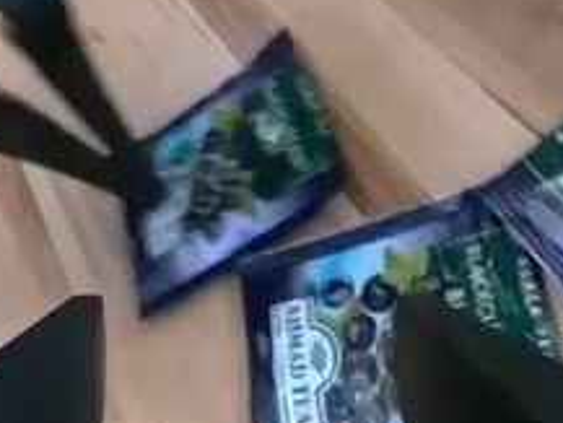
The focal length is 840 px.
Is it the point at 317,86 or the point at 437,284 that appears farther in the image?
the point at 317,86

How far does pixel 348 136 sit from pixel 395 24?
0.036m

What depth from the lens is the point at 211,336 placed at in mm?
230

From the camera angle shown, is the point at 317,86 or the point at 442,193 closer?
the point at 442,193

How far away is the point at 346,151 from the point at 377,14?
0.045 m

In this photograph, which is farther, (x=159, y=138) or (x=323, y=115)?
(x=159, y=138)

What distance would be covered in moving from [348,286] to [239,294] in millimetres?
33

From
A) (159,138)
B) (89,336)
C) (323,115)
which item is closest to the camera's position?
(89,336)

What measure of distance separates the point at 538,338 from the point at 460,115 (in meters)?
0.062

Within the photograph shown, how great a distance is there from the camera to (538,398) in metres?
0.078

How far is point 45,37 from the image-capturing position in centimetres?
23.7

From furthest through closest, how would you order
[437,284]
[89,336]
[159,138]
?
[159,138]
[437,284]
[89,336]

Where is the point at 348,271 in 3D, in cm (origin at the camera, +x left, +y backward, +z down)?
(-1.6, -21.4, 1.5)

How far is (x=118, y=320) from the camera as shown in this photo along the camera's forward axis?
25.0 centimetres

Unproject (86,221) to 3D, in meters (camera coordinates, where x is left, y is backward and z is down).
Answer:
(0.066, -0.276, 0.003)

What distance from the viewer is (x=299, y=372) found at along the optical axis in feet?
0.685

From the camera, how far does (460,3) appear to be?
0.233m

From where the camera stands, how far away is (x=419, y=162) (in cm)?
22.0

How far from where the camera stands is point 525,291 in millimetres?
189

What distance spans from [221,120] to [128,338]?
72 millimetres

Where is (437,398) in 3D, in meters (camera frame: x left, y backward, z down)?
(-0.016, -0.094, 0.020)

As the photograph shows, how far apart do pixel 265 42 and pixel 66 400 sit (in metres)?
0.202

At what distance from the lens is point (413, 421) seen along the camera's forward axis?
0.100 metres
